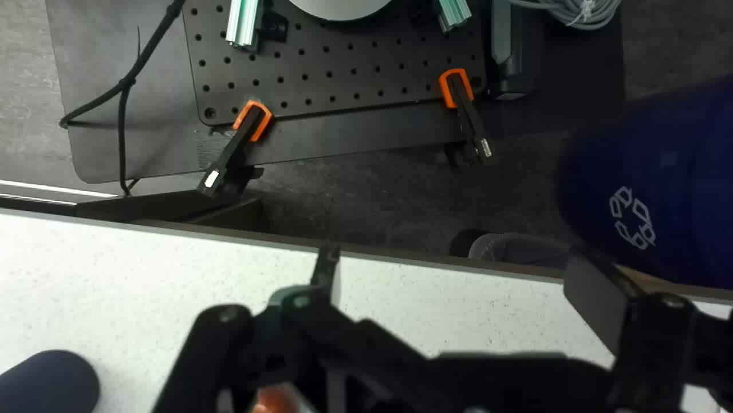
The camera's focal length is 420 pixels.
Of the surface at (103, 329) and the surface at (211, 93), the shallower in depth is the surface at (103, 329).
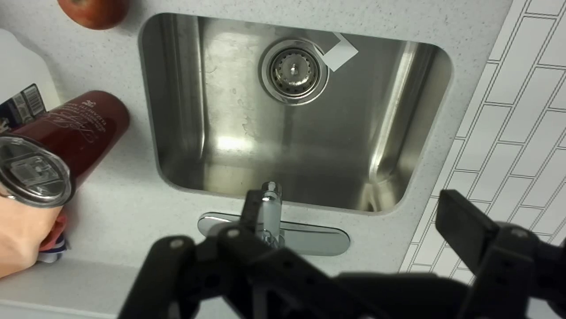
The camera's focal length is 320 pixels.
Of the surface at (448, 209) and the surface at (527, 83), the shallower in depth is the surface at (448, 209).
